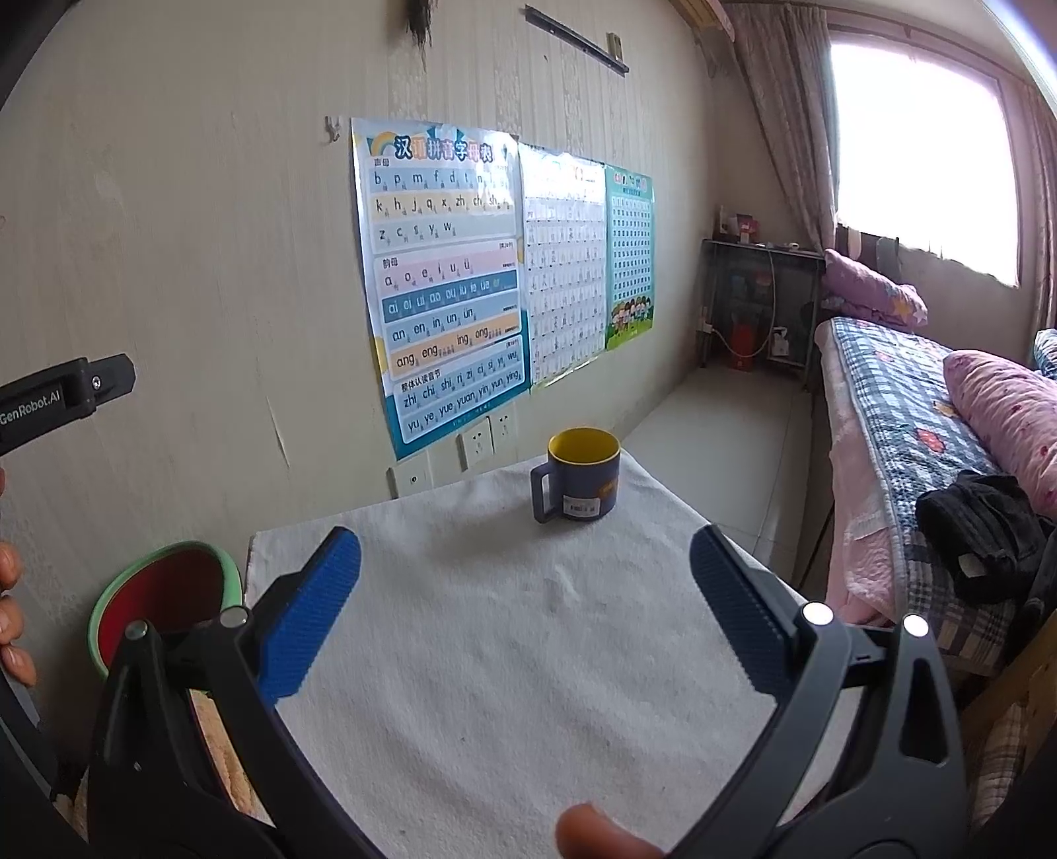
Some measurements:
Operator: If a list named the mug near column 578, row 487 as the bulky one and the poster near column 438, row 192 as the compact one, would the list contain an error? Answer in JSON.
Robot: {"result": "yes"}
Operator: Suppose a life-size photo of the poster is scaled to the real-world size of the mug. Does it get enlarged? Answer in JSON.
Robot: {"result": "no"}
